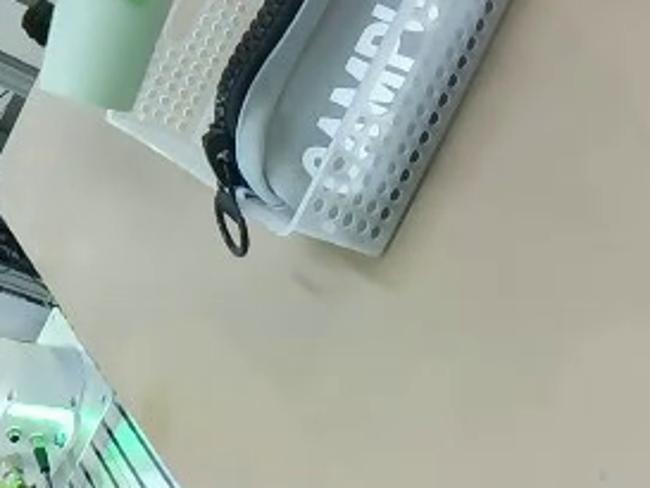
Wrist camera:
- Give me the range from the camera to the spot at pixel (486, 324). Use millimetres. Format: JSON
- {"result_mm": 421}
- How far does the spot at pixel (94, 189) lie from the point of view of this shot (millimetres)? Format: JSON
- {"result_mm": 804}
- As seen in the photo, which lies farther from the camera: the spot at pixel (144, 96) or the spot at pixel (536, 189)? Format: JSON
- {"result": "spot at pixel (144, 96)"}
- From the camera, how far is the spot at pixel (108, 182) (millimetres)? Format: JSON
- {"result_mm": 783}
